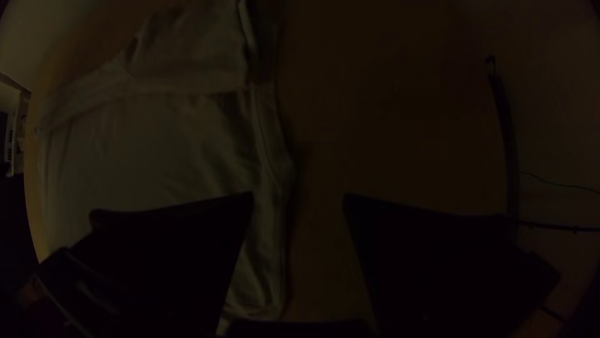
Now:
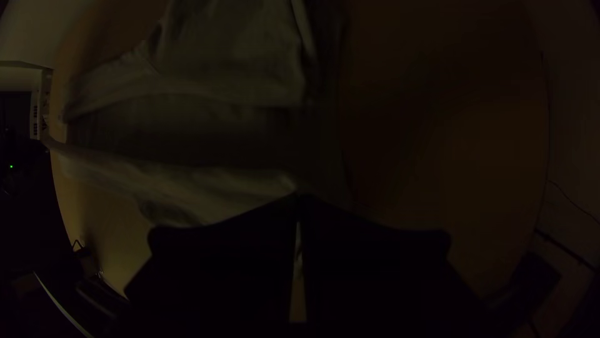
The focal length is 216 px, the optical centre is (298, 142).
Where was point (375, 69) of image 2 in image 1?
[310, 64]
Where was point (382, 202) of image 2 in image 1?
[329, 176]
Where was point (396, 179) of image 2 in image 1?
[339, 153]
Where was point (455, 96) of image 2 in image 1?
[385, 78]
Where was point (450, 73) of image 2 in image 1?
[377, 61]
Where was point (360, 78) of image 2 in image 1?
[297, 72]
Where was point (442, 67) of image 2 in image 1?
[369, 57]
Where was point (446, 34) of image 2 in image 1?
[371, 32]
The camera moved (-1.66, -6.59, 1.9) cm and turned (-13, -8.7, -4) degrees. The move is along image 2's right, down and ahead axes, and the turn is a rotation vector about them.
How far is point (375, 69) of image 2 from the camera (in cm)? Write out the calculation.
Same point in image 1: (310, 64)
Lens distortion: too large to triangulate
Estimated depth ~ 17.4 cm
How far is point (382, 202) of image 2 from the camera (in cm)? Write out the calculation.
Same point in image 1: (329, 176)
Lens distortion: too large to triangulate
Estimated depth ~ 18.4 cm
